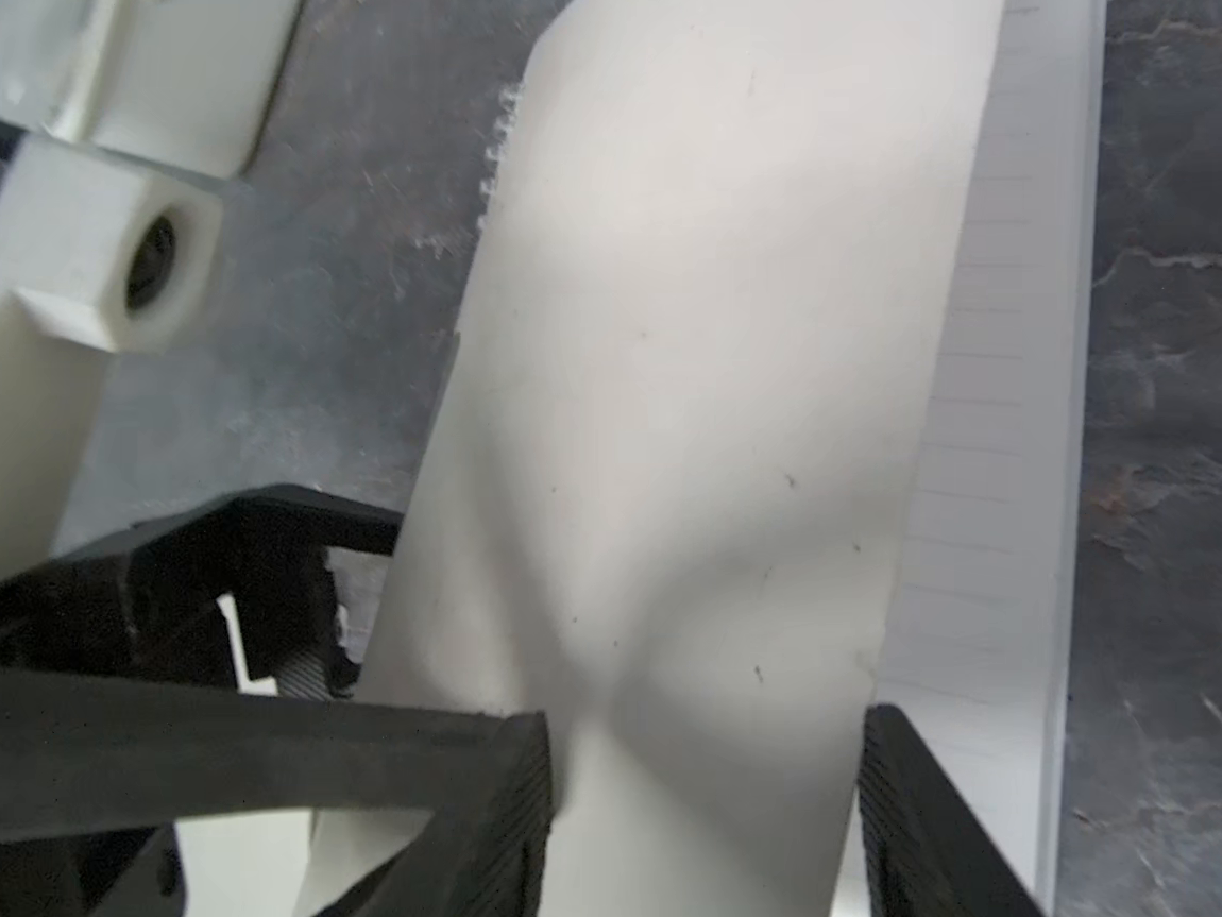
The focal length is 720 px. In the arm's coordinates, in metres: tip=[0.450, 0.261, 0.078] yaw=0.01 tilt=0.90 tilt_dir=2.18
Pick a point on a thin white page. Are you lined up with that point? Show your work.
Thin white page: pixel (974, 659)
Spot straight below the gripper: (887, 700)
Offset right in the picture ≈ 0.018 m
Offset up in the picture ≈ 0.010 m
Picture right, in the arm's axes = (cos(yaw), sin(yaw)) = (cos(0.01), sin(0.01)) = (1.000, 0.010)
Picture up, in the arm's axes = (-sin(yaw), cos(yaw)) = (-0.010, 1.000)
Move = offset right × picture right + offset up × picture up = 0.018 × (1.000, 0.010) + 0.010 × (-0.010, 1.000) = (0.018, 0.010) m
Target = tip + move = (0.450, 0.261) + (0.018, 0.010) = (0.468, 0.271) m
Length of the move = √(0.018² + 0.010²) = 0.021 m
Lined up (within 0.02 m)? 0.021 ≥ 0.02, so no
